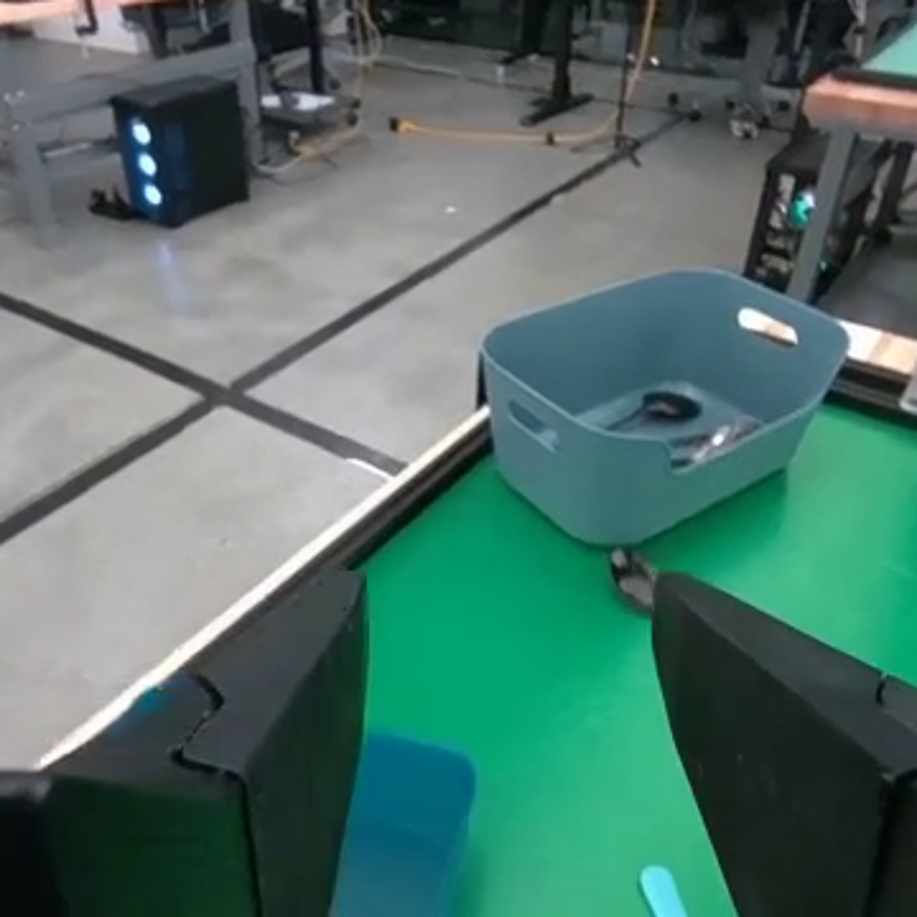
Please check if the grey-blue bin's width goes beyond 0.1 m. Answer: Yes
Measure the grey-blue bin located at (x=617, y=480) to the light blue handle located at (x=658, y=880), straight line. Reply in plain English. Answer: Just about 0.246 m.
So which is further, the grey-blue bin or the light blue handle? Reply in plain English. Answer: That's the grey-blue bin.
